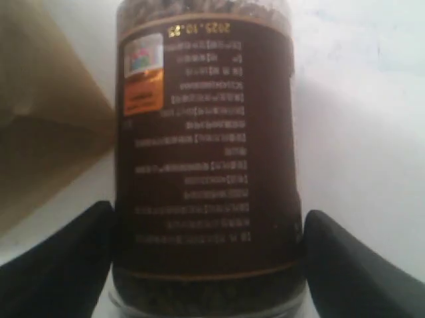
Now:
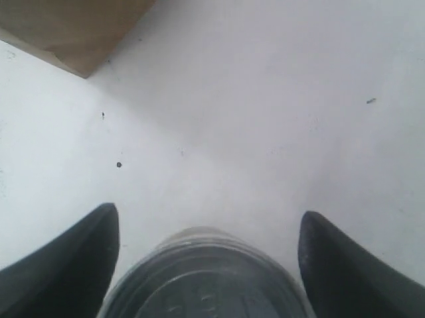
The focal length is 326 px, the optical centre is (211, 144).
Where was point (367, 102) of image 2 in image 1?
out of view
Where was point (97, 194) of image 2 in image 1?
out of view
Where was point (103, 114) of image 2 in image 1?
out of view
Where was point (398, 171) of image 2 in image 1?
out of view
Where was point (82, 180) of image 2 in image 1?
out of view
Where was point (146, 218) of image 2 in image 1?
out of view
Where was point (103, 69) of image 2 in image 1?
out of view
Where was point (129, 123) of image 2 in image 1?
out of view
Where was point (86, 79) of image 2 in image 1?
out of view
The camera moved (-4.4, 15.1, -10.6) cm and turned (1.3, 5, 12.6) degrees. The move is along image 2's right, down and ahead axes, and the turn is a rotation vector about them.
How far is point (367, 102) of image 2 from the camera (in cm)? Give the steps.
Same point in image 1: out of view, so can't triangulate
Estimated depth ~ 24.1 cm
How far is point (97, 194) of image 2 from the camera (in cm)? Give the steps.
Same point in image 1: out of view, so can't triangulate
Estimated depth ~ 25.9 cm
